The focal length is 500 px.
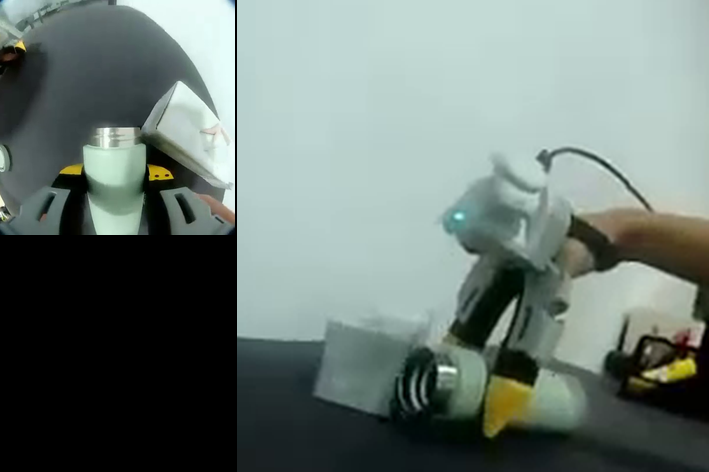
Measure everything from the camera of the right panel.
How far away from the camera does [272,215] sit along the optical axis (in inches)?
20.77

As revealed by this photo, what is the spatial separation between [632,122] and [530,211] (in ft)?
3.31

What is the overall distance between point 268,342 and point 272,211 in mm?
145

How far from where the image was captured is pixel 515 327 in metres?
0.35

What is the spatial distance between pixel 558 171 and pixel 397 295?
1.493ft

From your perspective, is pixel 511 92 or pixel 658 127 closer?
pixel 511 92

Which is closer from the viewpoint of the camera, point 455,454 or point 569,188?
point 455,454

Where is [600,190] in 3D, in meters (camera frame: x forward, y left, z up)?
(1.152, -0.301, 0.113)

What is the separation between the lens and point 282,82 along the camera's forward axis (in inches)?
19.89

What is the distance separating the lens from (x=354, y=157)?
0.61m

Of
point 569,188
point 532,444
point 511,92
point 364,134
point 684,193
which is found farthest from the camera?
point 684,193

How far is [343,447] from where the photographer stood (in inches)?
11.41

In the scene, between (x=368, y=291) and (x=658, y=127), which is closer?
(x=368, y=291)

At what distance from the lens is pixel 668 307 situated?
5.829ft

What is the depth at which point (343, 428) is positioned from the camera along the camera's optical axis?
0.32 metres

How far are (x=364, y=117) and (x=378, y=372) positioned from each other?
35.3 centimetres

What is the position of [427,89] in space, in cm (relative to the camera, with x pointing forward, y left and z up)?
(68.2, 6.7, 20.8)

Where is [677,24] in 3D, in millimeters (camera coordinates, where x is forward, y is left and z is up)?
(1401, -635, 706)

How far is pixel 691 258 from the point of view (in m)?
0.35

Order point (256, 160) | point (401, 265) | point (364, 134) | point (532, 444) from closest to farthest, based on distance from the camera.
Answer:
point (532, 444)
point (256, 160)
point (364, 134)
point (401, 265)

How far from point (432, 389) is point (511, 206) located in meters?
0.14

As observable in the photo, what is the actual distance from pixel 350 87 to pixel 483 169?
11.35 inches

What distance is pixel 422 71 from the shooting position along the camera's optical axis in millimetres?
669
